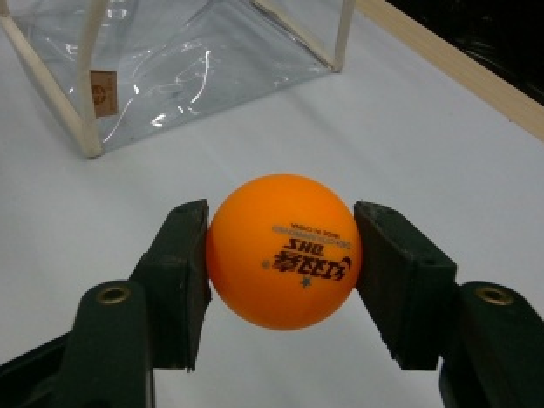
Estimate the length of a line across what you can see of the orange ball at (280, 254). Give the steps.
Actual size ≈ 3.1 cm
Endpoints: (229, 306), (337, 197)
Size in pixels = √((337 − 229)² + (306 − 197)²) = 153 px
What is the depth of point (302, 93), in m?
0.342
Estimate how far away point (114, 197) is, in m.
0.253
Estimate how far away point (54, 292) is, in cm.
21.1
